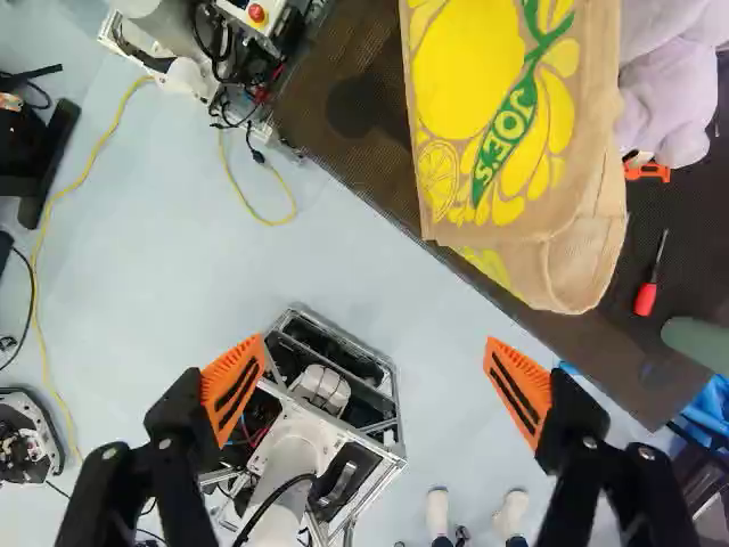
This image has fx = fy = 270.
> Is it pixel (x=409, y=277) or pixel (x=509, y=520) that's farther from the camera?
Pixel (x=509, y=520).
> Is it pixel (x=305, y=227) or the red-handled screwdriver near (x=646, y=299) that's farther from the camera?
Pixel (x=305, y=227).
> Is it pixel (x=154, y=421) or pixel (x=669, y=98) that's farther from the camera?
Pixel (x=669, y=98).
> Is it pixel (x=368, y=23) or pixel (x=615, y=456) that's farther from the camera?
Pixel (x=368, y=23).
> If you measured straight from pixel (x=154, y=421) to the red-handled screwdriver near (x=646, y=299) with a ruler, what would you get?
741 mm.
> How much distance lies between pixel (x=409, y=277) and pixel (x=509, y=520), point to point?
1466 mm.
